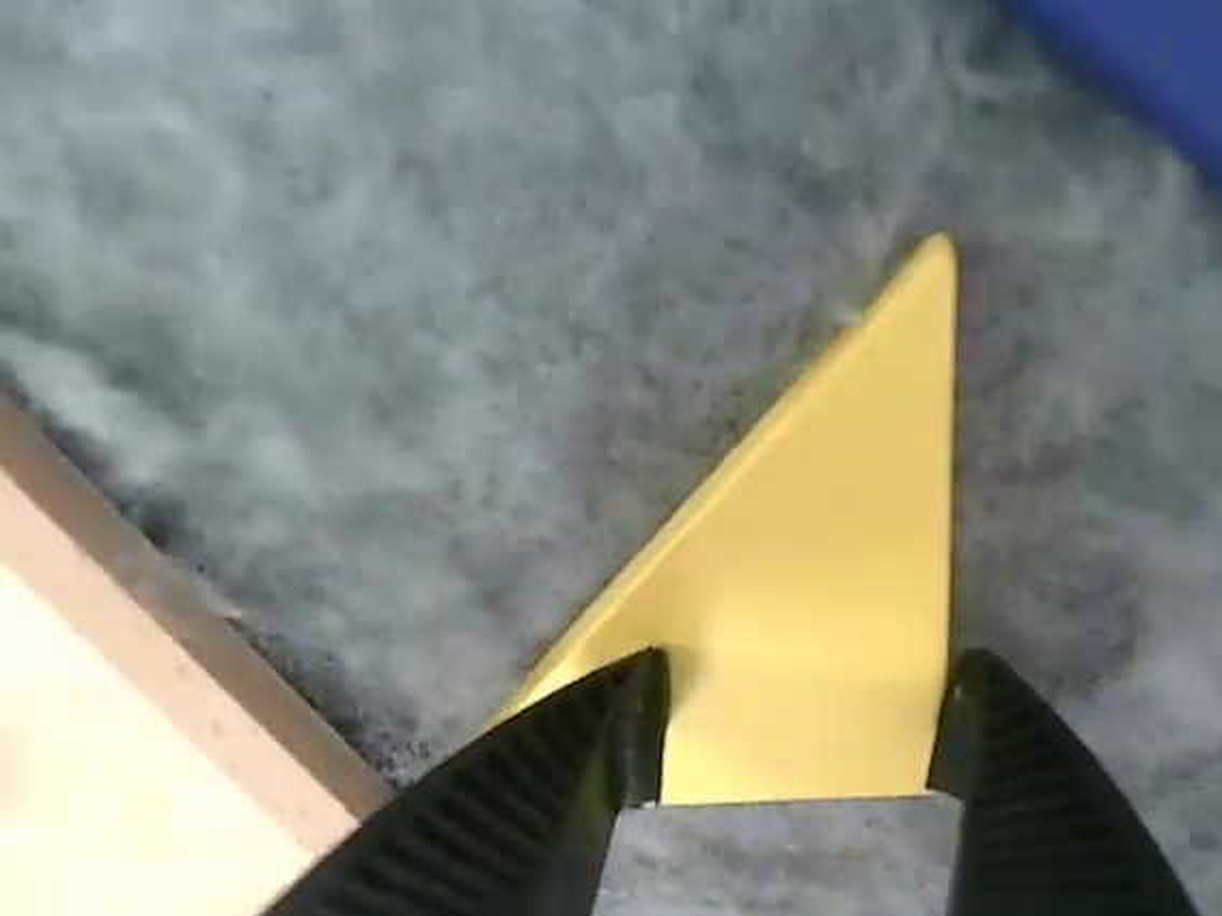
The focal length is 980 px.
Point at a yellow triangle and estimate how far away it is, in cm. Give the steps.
Position in the image: (792, 591)
Edges: (717, 470), (942, 678)
Apparent size = sqrt((942 - 717)^2 + (678 - 470)^2) = 306 px
Real size: about 3.7 cm
Depth = focal length * real size / apparent size = 980 * 3.7 / 306 = 11.8 cm
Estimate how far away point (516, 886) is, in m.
0.09
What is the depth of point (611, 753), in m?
0.11
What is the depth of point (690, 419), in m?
0.11
